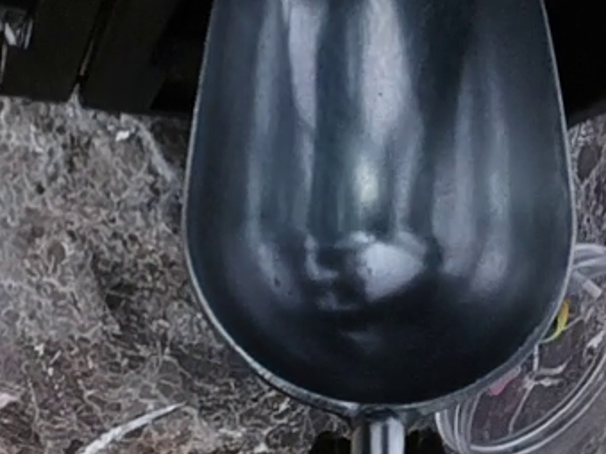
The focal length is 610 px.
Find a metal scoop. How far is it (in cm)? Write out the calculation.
Position in the image: (379, 217)
Endpoints: (186, 223), (572, 223)
Apparent size = 572 - 186 = 386 px
Real size ≈ 6.5 cm
Depth = focal length · real size / apparent size = 610 · 6.5 / 386 = 10.3 cm
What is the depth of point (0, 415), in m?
0.153
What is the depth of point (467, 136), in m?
0.105
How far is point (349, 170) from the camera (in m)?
0.104
